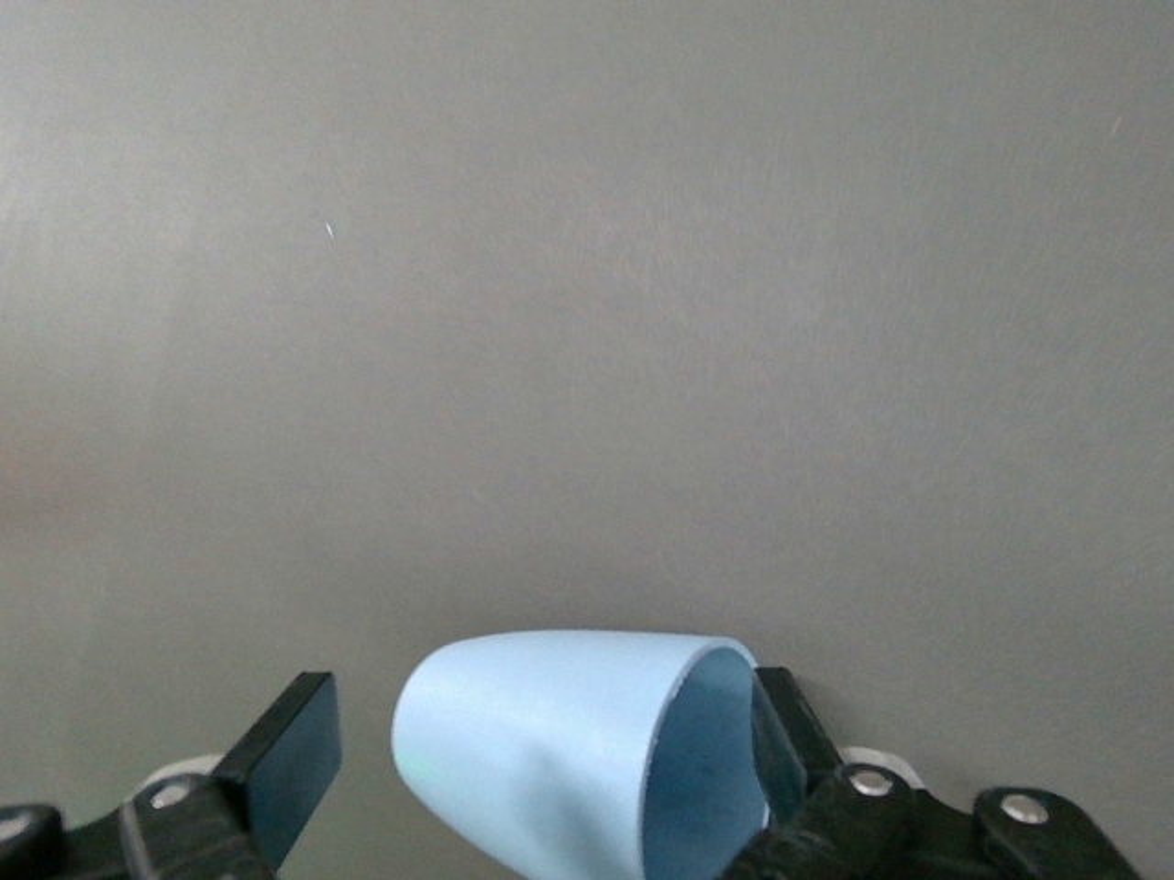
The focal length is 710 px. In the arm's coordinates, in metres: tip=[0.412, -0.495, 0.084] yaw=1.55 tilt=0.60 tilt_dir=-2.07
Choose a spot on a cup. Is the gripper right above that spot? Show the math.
Cup: at (553, 743)
Where the gripper would land: (588, 704)
Offset right in the image ≈ -0.009 m
Offset up in the image ≈ -0.009 m
Image right, in the arm's axes = (cos(yaw), sin(yaw)) = (cos(1.55), sin(1.55)) = (0.021, 1.000)
Image up, in the arm's axes = (-sin(yaw), cos(yaw)) = (-1.000, 0.021)
Move = offset right × image right + offset up × image up = -0.009 × (0.021, 1.000) + (-0.009) × (-1.000, 0.021) = (0.009, -0.009) m
New position = tip + move = (0.412, -0.495) + (0.009, -0.009) = (0.421, -0.504) m
Length of the move = √(0.009² + (-0.009)²) = 0.013 m
Lined up (within 0.02 m)? 0.013 < 0.02, so yes
